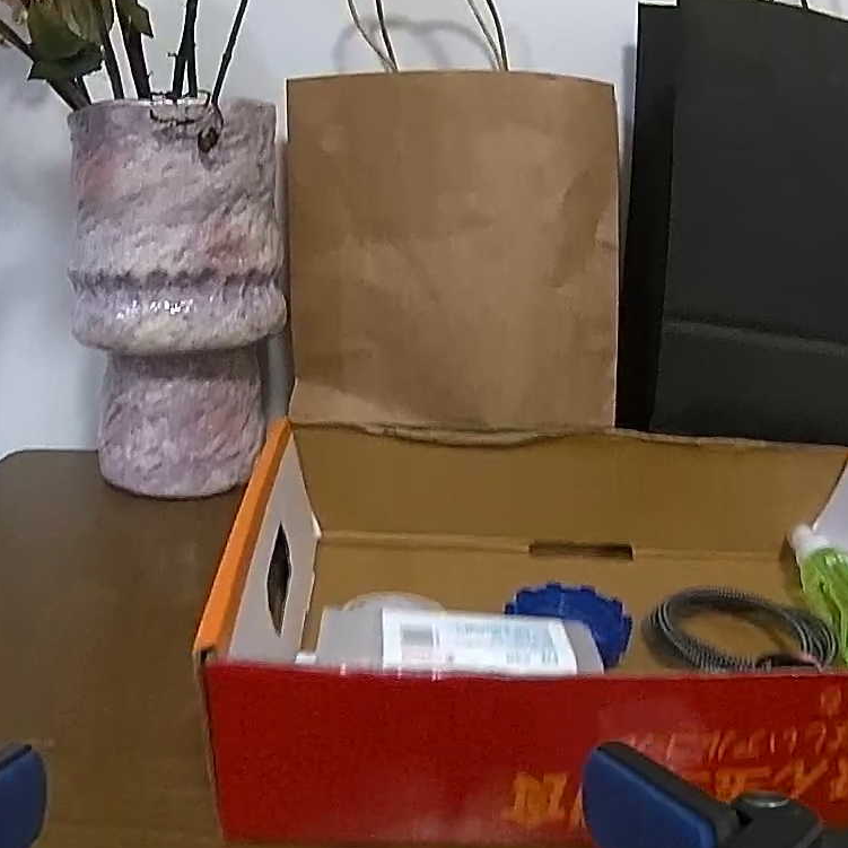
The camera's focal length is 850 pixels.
Operator: What 3D move in camera directions (left/right, up/down, forward/back) takes the green bottle near (831,580) to the position of the vase near (180,234)? A rough figure will do.
Robot: Left 33 centimeters, up 19 centimeters and forward 8 centimeters
Operator: To get the blue ridged cap near (587,596) onto the vase, is the required image direction down or up?
Robot: Up
Operator: To place the blue ridged cap near (587,596) at the horizontal centre of the image, should we move it left or right?
Robot: Left
